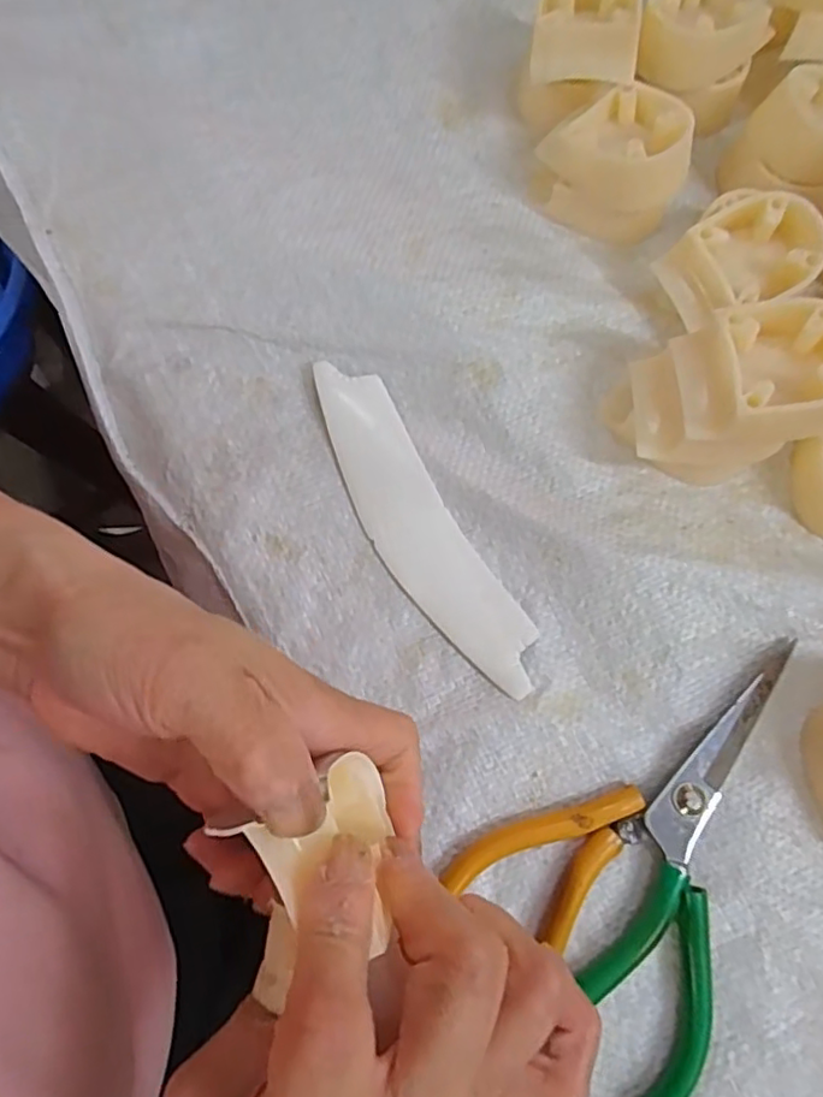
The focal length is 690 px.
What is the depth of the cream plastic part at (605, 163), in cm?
30.9
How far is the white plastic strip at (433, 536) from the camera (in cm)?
28.1
